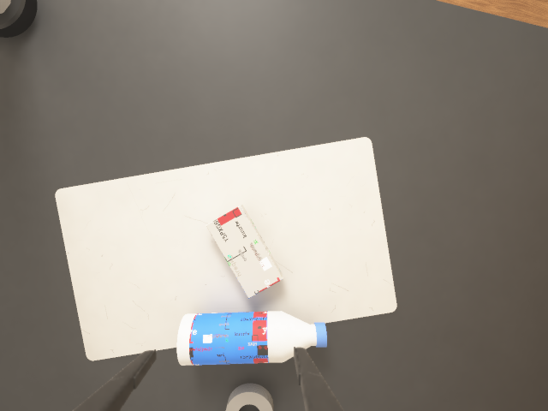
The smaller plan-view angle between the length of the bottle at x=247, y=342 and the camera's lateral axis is 2 deg.
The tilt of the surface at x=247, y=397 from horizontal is 0 deg.
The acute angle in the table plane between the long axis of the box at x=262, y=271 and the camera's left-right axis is 60 deg.
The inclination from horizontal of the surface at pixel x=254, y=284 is 0 deg.
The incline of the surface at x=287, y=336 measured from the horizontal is 36 deg.
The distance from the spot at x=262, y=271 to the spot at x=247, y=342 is 3.4 in.
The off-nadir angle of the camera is 2 deg.
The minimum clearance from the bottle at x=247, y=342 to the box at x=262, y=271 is 0.7 in.
